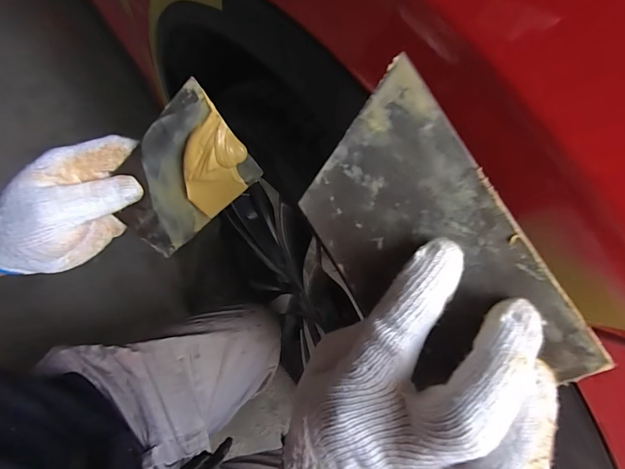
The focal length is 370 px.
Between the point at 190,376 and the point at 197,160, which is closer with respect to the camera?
the point at 197,160

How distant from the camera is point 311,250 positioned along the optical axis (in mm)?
418

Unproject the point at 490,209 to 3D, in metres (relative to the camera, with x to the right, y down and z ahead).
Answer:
(0.070, -0.010, 0.147)

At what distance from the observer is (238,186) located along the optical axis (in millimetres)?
270

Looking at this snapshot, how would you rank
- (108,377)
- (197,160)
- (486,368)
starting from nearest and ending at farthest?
(486,368) < (197,160) < (108,377)

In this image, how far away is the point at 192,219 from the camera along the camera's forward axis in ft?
0.968

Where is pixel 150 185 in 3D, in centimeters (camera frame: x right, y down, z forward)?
(-12.2, -3.7, 28.3)

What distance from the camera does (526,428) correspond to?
133 millimetres

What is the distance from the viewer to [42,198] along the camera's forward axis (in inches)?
9.98

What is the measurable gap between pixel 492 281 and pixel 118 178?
0.259 meters

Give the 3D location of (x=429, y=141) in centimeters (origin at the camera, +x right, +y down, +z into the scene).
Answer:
(4.7, -3.7, 15.0)

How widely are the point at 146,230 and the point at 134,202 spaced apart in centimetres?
3.2

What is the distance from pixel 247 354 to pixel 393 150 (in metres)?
0.579

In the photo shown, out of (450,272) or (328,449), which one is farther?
(328,449)

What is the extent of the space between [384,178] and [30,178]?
0.246 m

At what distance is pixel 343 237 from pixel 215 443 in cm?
78.3

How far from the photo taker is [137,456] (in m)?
0.475

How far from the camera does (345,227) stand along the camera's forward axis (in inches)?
6.75

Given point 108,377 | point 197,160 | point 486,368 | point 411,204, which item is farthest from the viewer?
point 108,377

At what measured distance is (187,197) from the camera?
27.8 cm

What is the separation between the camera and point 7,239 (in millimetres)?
257

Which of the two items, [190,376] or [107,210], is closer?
[107,210]

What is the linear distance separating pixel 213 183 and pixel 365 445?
0.190 m
